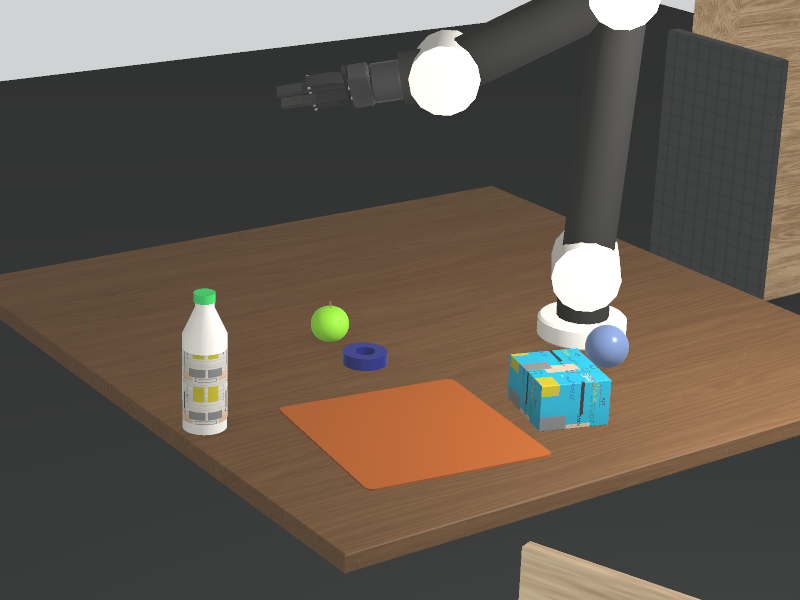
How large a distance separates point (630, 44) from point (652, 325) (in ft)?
1.635

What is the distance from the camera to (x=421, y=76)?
2.921 metres

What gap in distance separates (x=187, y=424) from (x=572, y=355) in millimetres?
570

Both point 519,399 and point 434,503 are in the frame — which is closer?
point 434,503

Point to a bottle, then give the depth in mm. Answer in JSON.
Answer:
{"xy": [204, 368], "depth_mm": 2644}

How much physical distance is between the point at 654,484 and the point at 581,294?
3.842 ft

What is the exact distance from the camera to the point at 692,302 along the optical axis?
3.247m

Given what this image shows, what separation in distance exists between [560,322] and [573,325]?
0.89 inches

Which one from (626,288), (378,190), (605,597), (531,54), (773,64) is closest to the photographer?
(605,597)

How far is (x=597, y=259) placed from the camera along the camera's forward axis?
9.773ft

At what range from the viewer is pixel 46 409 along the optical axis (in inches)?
170.41

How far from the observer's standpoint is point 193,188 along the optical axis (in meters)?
5.923

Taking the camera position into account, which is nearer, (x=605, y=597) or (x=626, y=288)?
(x=605, y=597)

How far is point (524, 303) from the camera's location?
10.549ft

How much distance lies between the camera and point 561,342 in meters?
3.026

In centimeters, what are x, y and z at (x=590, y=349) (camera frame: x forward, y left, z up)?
(293.5, -28.9, -7.5)

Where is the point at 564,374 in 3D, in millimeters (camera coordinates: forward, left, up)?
(2748, -234, -106)

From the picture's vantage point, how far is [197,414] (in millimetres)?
2669
